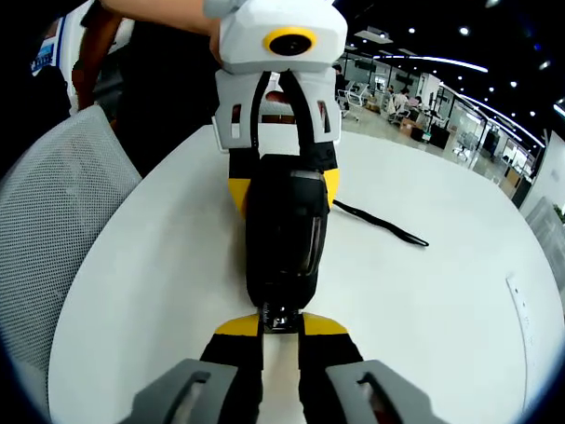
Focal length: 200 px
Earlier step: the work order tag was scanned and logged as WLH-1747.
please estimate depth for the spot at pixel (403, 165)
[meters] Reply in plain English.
0.347 m or so.
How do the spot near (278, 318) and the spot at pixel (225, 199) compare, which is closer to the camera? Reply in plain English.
The spot near (278, 318) is closer to the camera.
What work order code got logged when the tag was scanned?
WLH-1747
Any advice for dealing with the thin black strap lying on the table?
Keep it clear of the jaws and move it gently, since it may be attached to the device in the middle and could snag.
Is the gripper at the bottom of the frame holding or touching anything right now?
Its yellow-tipped jaws appear to be at the lower end of a black object, though a firm grip can't be confirmed from this view.
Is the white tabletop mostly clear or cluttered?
It's mostly clear, with plenty of bare white surface around the device in the middle.
